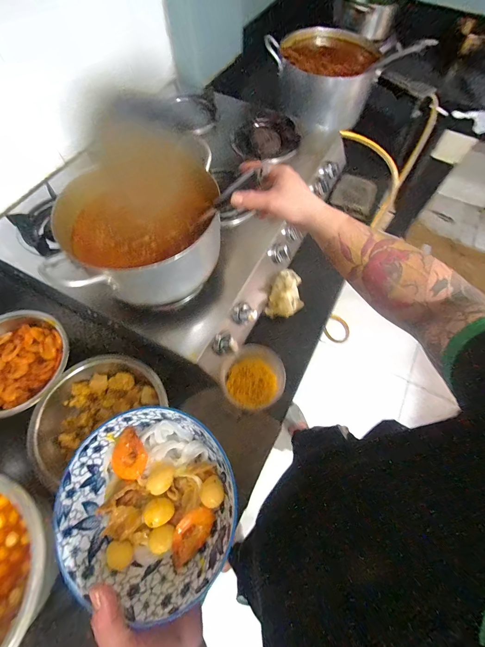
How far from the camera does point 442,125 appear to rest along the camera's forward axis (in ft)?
4.297

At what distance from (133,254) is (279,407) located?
42.9 cm

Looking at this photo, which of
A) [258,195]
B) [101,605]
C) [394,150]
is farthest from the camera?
[394,150]

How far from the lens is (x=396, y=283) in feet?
1.147

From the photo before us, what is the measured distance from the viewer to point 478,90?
144.6cm

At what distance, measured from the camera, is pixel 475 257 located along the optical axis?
195.4cm

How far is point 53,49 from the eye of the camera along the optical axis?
0.677m

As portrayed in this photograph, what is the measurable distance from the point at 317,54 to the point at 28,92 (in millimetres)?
890

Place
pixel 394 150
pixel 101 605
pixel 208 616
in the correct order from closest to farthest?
pixel 101 605 < pixel 208 616 < pixel 394 150

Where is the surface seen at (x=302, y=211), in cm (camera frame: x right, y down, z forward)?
(8.2, -15.1, 37.8)

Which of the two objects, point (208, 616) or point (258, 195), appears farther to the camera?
point (208, 616)

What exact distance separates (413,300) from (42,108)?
95.0cm

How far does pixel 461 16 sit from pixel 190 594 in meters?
2.217

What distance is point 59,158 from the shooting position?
773 millimetres

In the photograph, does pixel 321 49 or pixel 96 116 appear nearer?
pixel 96 116

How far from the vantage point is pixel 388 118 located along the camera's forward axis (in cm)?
119.3

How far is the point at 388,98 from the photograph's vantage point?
1144 mm

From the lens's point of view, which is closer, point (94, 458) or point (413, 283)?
point (94, 458)

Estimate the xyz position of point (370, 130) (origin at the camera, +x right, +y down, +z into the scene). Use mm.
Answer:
(603, -905, 1312)

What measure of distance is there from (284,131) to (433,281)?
27.85 inches

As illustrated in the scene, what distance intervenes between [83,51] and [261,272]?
2.444 feet

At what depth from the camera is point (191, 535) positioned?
0.280 metres

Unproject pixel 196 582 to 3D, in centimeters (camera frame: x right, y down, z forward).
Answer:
(-4.1, 23.2, 25.0)
